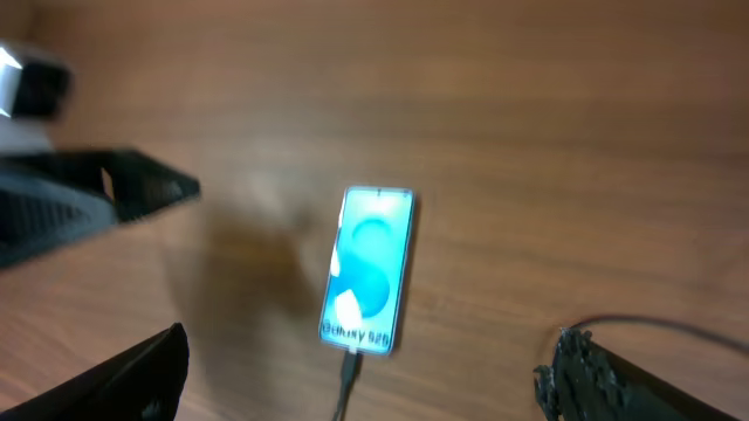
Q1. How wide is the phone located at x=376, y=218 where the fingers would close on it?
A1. 6.7cm or so.

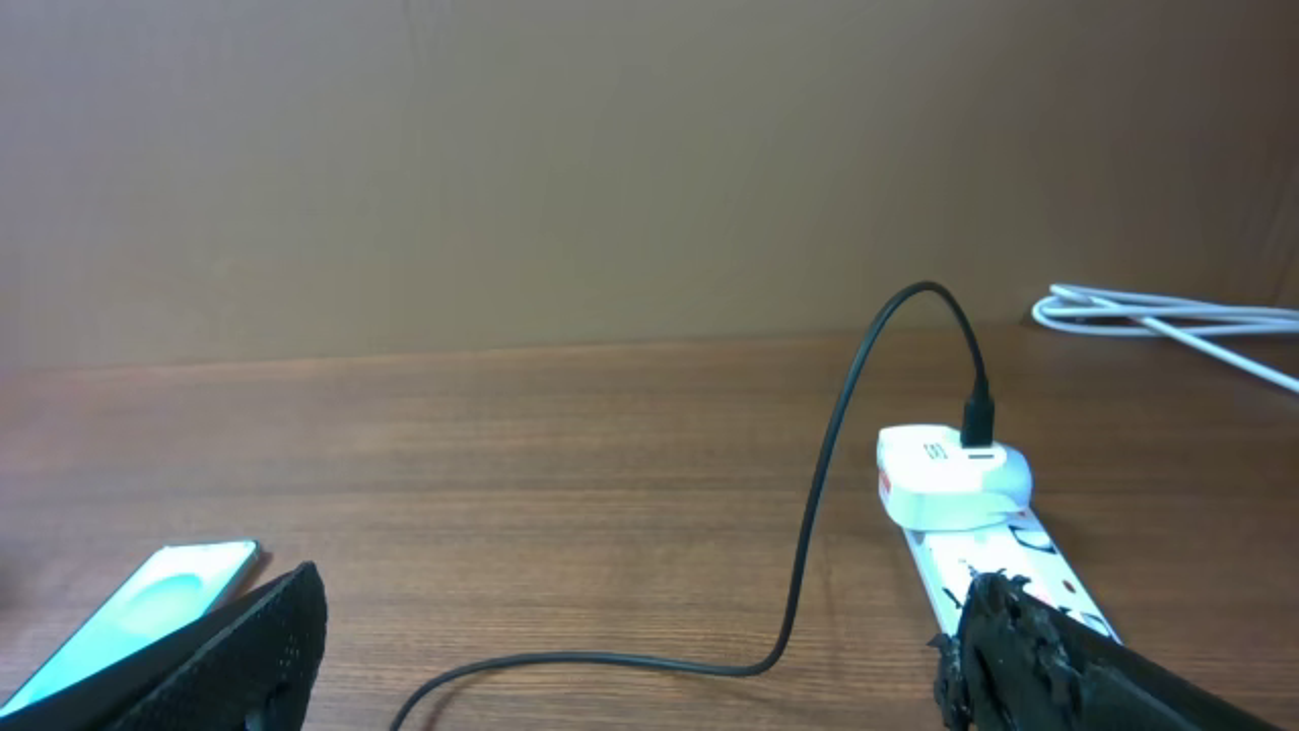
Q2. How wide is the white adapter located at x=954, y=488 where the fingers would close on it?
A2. 7.2cm or so.

